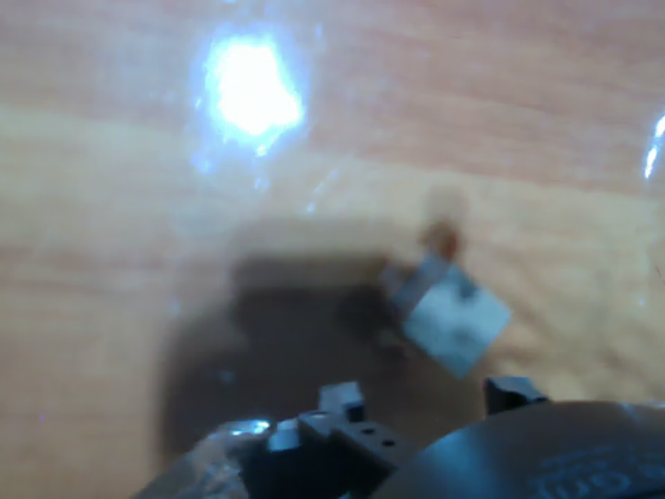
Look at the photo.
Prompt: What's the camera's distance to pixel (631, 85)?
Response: approximately 42.0 cm

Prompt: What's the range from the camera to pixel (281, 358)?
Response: approximately 41.1 cm

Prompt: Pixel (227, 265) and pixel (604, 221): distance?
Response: approximately 25.4 cm

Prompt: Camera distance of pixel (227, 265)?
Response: approximately 40.0 cm

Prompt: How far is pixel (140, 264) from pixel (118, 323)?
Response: approximately 4.1 cm

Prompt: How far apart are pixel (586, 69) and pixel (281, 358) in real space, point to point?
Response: approximately 27.3 cm

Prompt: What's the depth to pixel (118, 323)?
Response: approximately 39.4 cm

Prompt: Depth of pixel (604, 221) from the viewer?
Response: approximately 43.0 cm

